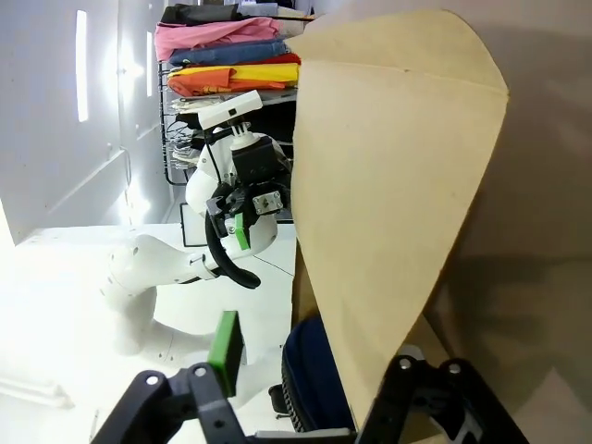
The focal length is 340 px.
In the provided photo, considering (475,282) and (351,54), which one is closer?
(351,54)

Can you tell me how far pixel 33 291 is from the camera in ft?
5.803

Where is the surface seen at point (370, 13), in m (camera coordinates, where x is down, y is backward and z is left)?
(-0.233, -0.305, -0.080)

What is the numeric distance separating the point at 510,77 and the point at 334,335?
0.175 m

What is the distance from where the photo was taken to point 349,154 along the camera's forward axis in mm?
171

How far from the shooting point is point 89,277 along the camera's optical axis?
1.802 metres

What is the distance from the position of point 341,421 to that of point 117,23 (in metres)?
4.294

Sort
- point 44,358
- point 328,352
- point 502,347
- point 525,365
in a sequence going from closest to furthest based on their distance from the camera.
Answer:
point 525,365 < point 502,347 < point 328,352 < point 44,358

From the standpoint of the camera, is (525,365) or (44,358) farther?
(44,358)

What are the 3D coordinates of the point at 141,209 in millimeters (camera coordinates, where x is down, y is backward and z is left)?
(-280, -4490, 2230)

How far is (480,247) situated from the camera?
0.592 feet

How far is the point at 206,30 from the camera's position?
1.506m

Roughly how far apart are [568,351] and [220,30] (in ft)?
6.070

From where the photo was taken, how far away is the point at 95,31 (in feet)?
8.279

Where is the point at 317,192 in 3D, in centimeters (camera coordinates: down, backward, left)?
(-2.4, -22.7, -1.4)

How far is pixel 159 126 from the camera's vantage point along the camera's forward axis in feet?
17.187

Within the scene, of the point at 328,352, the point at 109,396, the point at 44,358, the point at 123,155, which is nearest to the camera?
the point at 328,352

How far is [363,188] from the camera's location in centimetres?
15.3

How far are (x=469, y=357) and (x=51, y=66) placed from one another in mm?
3001

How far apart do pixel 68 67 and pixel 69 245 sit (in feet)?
5.502

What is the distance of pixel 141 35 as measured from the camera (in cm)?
383.7

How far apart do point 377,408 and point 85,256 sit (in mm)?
2111

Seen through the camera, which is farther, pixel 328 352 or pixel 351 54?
pixel 328 352
